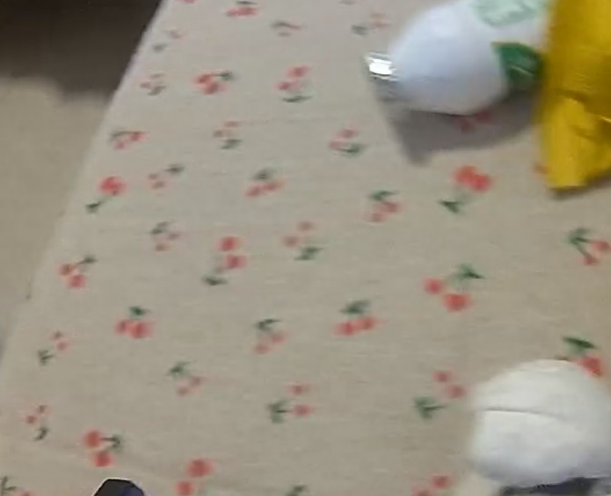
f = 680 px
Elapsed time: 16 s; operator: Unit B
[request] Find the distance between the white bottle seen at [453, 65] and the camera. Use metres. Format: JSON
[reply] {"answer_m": 0.206}
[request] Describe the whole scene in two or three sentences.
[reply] A beige cloth printed with small red cherries and green leaves covers most of the view. Near the top right, a white bottle with green markings lies on its side next to something bright yellow. A rounded white object is at the bottom right, and the tip of something dark shows at the bottom edge.
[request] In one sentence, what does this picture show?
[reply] It shows a cherry-patterned cloth surface with a white bottle, a yellow item and a rounded white object on or over it.
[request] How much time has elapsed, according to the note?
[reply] 16 seconds
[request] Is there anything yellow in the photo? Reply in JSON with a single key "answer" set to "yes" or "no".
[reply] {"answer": "yes"}
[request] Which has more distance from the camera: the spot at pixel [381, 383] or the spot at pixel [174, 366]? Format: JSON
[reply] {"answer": "spot at pixel [174, 366]"}
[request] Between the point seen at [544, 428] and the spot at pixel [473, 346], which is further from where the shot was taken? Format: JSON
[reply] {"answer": "spot at pixel [473, 346]"}
